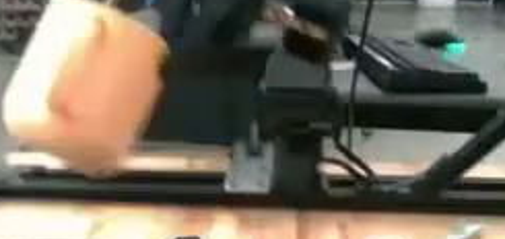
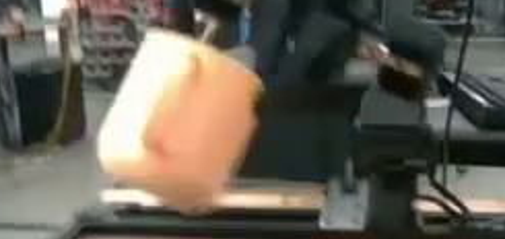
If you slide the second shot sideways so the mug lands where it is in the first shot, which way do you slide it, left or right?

left

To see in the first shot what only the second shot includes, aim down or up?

up

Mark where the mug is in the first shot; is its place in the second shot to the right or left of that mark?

right

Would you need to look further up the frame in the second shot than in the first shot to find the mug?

no

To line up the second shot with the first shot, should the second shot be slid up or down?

up

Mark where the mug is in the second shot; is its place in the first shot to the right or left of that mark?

left

